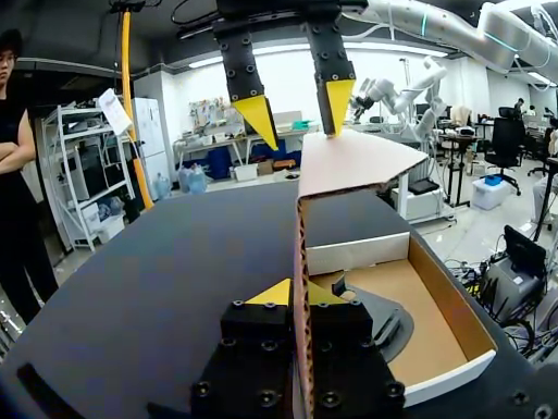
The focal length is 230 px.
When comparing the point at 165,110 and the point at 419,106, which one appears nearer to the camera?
the point at 419,106

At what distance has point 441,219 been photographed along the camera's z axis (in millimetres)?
1717

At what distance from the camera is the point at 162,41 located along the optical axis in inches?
139.44

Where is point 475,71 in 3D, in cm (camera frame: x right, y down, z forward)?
(492.7, -347.8, 336.7)

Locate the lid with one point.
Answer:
(356, 160)

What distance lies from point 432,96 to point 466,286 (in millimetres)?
1313

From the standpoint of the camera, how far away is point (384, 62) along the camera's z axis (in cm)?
396.6

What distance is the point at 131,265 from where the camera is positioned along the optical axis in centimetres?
36.0

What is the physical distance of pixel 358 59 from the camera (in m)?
3.987

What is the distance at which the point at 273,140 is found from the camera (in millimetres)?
137

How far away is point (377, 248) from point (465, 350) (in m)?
0.167

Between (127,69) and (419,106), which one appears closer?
(127,69)

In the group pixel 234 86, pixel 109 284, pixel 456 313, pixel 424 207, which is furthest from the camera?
pixel 424 207

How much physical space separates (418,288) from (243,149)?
451.2 cm

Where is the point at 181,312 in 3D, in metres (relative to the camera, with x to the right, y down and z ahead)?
(-0.122, 0.127, 0.244)

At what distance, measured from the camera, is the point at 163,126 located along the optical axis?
4074 mm

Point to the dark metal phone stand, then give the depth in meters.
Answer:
(388, 318), 0.170 meters

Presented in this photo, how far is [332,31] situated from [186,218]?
0.530 m

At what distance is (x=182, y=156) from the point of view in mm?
4392
